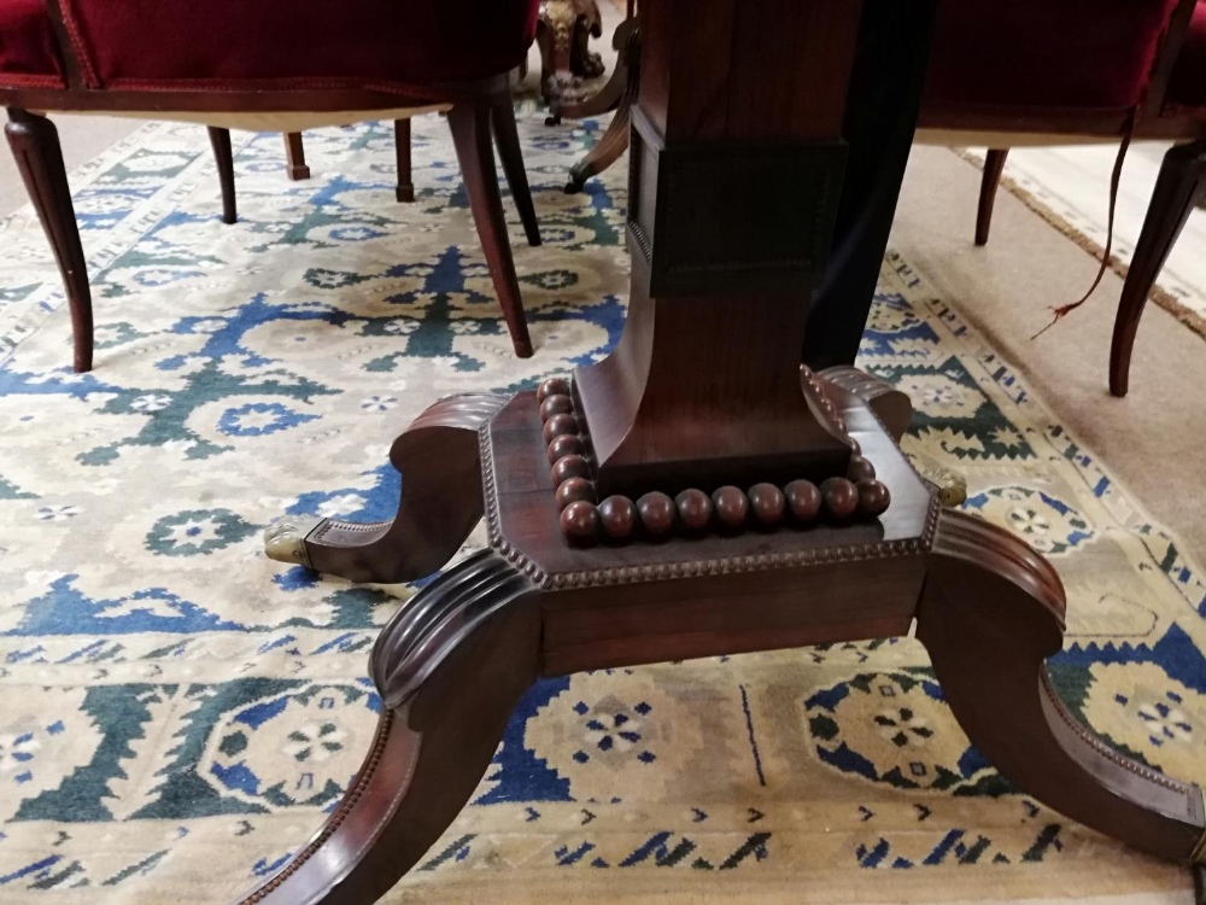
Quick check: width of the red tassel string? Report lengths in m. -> 0.01 meters
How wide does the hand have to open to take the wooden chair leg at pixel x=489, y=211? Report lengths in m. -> 0.04 meters
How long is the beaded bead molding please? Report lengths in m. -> 0.28 meters
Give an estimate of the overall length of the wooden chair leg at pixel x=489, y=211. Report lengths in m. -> 0.36 meters
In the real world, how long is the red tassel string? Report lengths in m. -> 0.28 meters
